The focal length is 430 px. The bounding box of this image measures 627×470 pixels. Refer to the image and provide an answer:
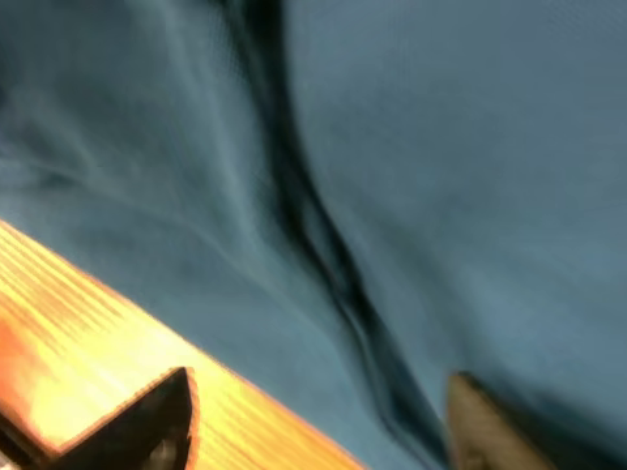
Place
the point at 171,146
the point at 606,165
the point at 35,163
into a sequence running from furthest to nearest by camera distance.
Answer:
the point at 35,163 → the point at 171,146 → the point at 606,165

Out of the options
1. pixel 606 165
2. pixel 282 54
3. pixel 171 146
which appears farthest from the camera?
pixel 171 146

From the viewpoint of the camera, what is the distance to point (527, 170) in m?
0.107

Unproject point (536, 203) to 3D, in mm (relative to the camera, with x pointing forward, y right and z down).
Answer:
(108, 58, -8)

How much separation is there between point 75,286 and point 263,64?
0.171 metres

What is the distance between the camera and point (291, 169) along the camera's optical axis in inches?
5.25

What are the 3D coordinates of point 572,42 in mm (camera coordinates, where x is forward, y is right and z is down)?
(89, 57, -42)

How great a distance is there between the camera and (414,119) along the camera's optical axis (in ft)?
0.377

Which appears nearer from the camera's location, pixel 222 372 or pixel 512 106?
pixel 512 106

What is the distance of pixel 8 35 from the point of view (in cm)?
16.7

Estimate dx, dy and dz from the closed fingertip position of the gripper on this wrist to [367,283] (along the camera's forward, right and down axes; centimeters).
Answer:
(4.3, 1.4, -1.9)

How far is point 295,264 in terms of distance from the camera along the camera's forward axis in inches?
5.51

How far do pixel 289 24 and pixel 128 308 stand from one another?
0.159 metres

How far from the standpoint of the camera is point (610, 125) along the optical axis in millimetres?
94

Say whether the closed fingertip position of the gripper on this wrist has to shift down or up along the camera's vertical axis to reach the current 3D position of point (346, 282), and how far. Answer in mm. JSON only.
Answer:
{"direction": "up", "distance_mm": 19}

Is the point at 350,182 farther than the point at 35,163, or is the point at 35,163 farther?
the point at 35,163

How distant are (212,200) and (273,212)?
30 millimetres

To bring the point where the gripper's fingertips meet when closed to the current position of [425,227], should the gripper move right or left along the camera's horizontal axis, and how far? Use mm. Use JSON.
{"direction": "right", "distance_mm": 30}

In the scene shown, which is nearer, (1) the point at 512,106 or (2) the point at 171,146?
(1) the point at 512,106

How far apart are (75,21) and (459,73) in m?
0.136

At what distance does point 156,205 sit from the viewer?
168mm

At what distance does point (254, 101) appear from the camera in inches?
4.93

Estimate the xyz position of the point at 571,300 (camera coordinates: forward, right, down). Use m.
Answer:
(0.109, 0.068, 0.017)

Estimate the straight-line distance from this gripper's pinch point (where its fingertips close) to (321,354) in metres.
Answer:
0.063

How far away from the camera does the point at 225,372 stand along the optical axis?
0.641 ft

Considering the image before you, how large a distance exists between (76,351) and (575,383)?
24.9 cm

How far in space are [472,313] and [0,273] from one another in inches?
10.55
